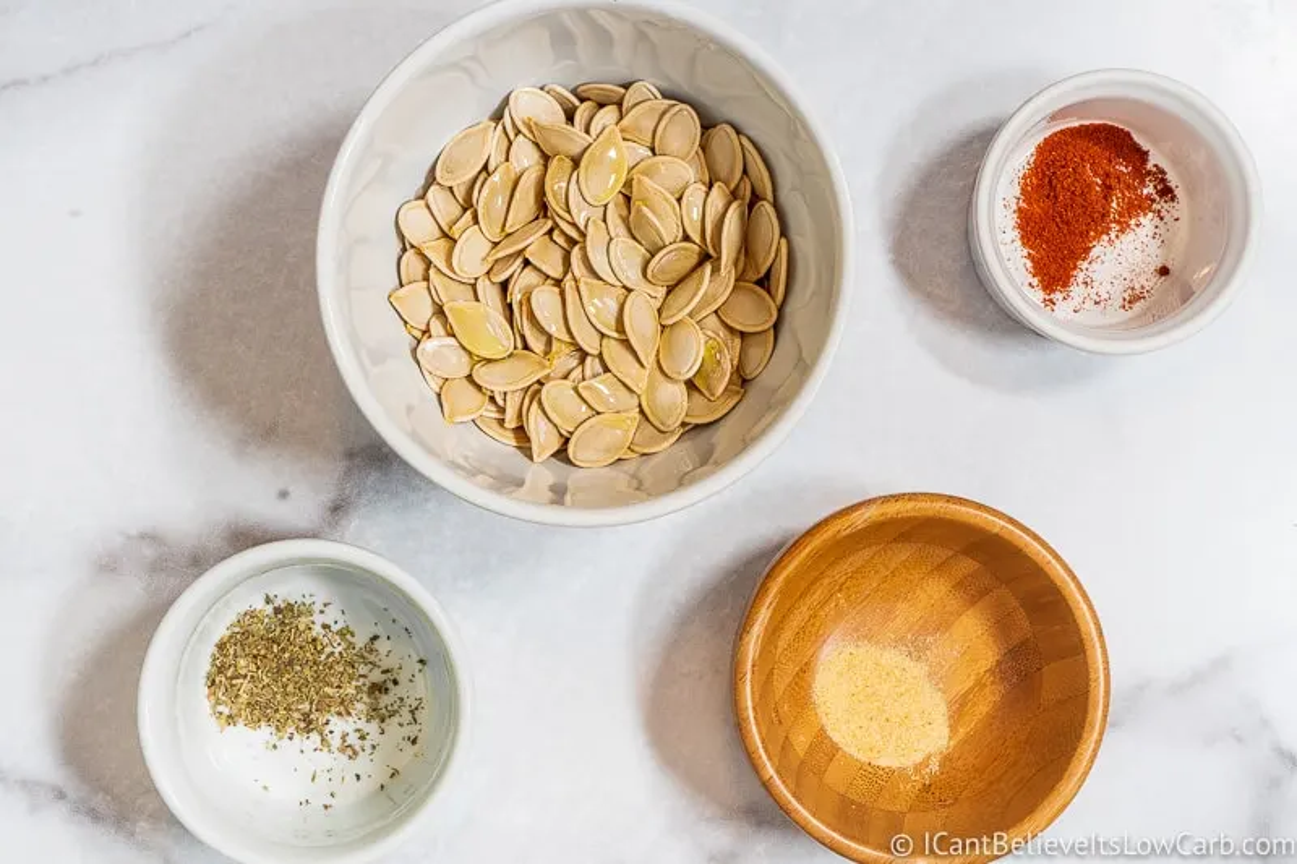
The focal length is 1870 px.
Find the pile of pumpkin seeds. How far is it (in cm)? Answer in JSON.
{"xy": [592, 273], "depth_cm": 51.6}
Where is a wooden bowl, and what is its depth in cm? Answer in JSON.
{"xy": [962, 647], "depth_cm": 55.1}
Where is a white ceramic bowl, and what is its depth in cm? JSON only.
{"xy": [1202, 206], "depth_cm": 55.3}
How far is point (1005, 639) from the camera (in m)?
0.549
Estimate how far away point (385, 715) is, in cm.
54.0
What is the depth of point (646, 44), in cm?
50.1
